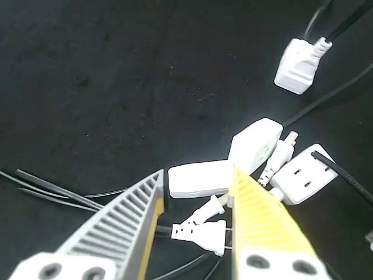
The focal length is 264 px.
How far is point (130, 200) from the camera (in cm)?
10.9
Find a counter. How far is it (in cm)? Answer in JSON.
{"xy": [87, 87], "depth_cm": 23.9}
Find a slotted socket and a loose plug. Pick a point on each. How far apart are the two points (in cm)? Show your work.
Slotted socket: pixel (302, 175), depth ≈ 21.0 cm
Loose plug: pixel (201, 230), depth ≈ 19.0 cm
Offset across the image ≈ 8.9 cm
Depth offset = 21.0 − 19.0 = 2.0 cm
Total distance = √(offset across the image² + depth offset²) = √(8.9² + 2.0²) = 9.1 cm
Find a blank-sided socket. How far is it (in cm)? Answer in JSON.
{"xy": [195, 177], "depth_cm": 19.2}
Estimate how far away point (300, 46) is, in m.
0.26
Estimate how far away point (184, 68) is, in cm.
25.7
